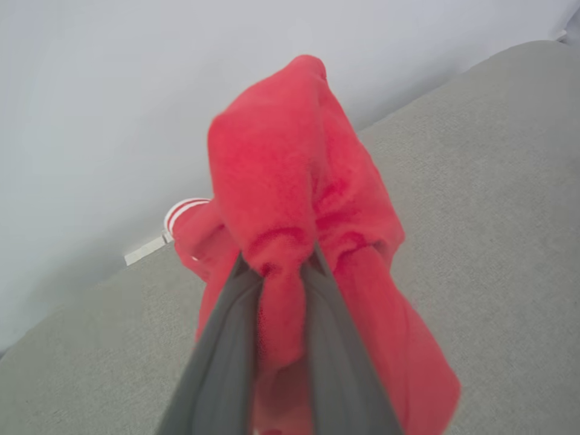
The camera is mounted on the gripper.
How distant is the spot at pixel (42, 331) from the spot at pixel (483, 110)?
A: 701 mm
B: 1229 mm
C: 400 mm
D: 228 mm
A: 701 mm
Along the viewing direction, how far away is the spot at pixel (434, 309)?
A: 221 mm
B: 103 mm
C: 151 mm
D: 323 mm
D: 323 mm
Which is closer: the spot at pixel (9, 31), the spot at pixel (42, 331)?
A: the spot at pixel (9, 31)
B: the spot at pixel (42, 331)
A: the spot at pixel (9, 31)
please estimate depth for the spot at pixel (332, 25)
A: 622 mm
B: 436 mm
B: 436 mm
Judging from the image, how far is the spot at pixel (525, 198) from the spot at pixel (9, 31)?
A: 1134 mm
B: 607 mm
B: 607 mm
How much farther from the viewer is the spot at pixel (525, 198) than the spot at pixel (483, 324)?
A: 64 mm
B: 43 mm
A: 64 mm
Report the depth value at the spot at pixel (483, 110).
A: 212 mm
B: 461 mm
B: 461 mm
